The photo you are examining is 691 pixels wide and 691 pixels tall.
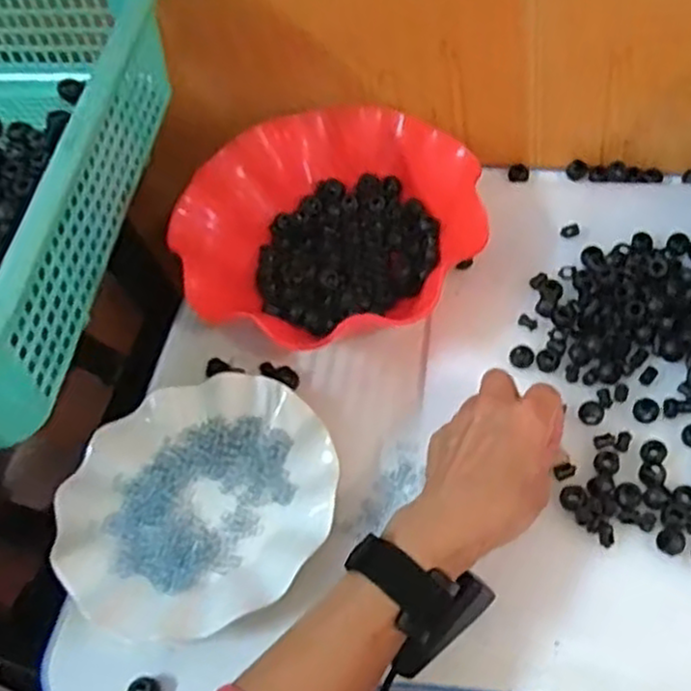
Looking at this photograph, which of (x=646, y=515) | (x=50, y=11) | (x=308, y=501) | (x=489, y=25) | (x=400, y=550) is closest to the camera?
(x=400, y=550)

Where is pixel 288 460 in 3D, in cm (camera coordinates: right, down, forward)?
(-3.6, 8.2, 51.7)

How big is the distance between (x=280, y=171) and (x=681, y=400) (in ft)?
1.25

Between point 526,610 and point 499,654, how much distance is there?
31 millimetres

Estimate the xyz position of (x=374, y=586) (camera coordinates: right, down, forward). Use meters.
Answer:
(0.016, 0.121, 0.358)

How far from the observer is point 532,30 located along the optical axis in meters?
0.55

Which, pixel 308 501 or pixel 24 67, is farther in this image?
pixel 24 67

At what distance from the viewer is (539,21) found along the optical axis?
54.8cm

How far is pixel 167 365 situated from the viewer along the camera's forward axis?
0.61m

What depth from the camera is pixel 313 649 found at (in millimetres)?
348

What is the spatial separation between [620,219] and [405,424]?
0.795ft

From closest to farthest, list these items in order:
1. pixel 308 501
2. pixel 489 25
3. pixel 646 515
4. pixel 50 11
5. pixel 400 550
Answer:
pixel 400 550
pixel 646 515
pixel 308 501
pixel 489 25
pixel 50 11

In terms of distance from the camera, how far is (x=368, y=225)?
62.9 cm

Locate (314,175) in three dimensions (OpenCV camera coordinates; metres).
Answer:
(-0.019, -0.136, 0.654)

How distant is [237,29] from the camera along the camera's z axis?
64.8 centimetres

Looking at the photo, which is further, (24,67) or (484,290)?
(24,67)

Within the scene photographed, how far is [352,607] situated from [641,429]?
238mm

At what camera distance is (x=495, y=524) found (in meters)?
0.38

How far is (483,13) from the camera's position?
0.55 metres

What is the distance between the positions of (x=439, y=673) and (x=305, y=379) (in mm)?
246

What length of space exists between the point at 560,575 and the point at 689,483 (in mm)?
104

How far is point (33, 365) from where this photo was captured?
0.44 metres
